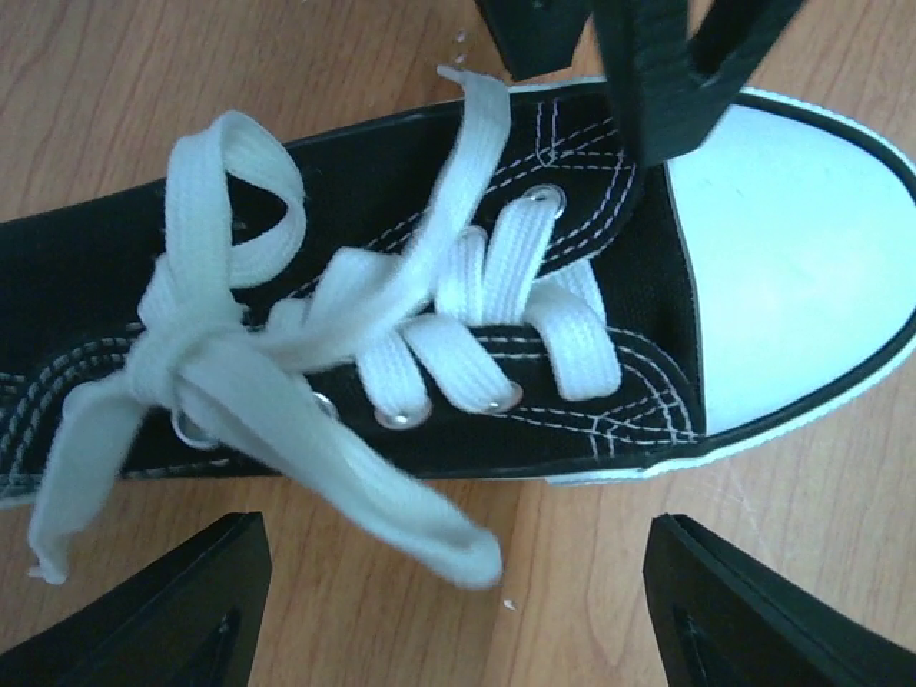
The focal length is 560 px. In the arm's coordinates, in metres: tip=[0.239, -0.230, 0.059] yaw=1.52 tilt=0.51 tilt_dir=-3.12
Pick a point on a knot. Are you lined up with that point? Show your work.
Knot: at (179, 335)
Where the gripper would land: (456, 548)
Offset right in the picture ~ -0.042 m
Offset up in the picture ~ 0.035 m
Picture right, in the arm's axes = (cos(yaw), sin(yaw)) = (cos(1.52), sin(1.52)) = (0.051, 0.999)
Picture up, in the arm's axes = (-sin(yaw), cos(yaw)) = (-0.999, 0.051)
Move = offset right * picture right + offset up * picture up = -0.042 * (0.051, 0.999) + 0.035 * (-0.999, 0.051) = (-0.037, -0.040) m
New position = tip + move = (0.239, -0.230) + (-0.037, -0.040) = (0.202, -0.270) m
Distance to move = sqrt((-0.037)**2 + (-0.040)**2) = 0.054 m
Lined up (within 0.02 m)? 0.054 >= 0.02, so no
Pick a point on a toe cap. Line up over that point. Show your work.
Toe cap: at (799, 222)
Where the gripper would land: (456, 548)
Offset right in the picture ~ 0.062 m
Offset up in the picture ~ 0.057 m
Picture right, in the arm's axes = (cos(yaw), sin(yaw)) = (cos(1.52), sin(1.52)) = (0.051, 0.999)
Picture up, in the arm's axes = (-sin(yaw), cos(yaw)) = (-0.999, 0.051)
Move = offset right * picture right + offset up * picture up = 0.062 * (0.051, 0.999) + 0.057 * (-0.999, 0.051) = (-0.054, 0.065) m
New position = tip + move = (0.239, -0.230) + (-0.054, 0.065) = (0.185, -0.165) m
Distance to move = sqrt((-0.054)**2 + 0.065**2) = 0.085 m
Lined up before moving (within 0.02 m)? 0.085 >= 0.02, so no
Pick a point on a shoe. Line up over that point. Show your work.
Shoe: at (517, 304)
Where the gripper would land: (456, 548)
Offset right in the picture ~ 0.010 m
Offset up in the picture ~ 0.042 m
Picture right, in the arm's axes = (cos(yaw), sin(yaw)) = (cos(1.52), sin(1.52)) = (0.051, 0.999)
Picture up, in the arm's axes = (-sin(yaw), cos(yaw)) = (-0.999, 0.051)
Move = offset right * picture right + offset up * picture up = 0.010 * (0.051, 0.999) + 0.042 * (-0.999, 0.051) = (-0.041, 0.012) m
New position = tip + move = (0.239, -0.230) + (-0.041, 0.012) = (0.198, -0.218) m
Distance to move = sqrt((-0.041)**2 + 0.012**2) = 0.043 m
Lined up before moving (within 0.02 m)? 0.043 >= 0.02, so no
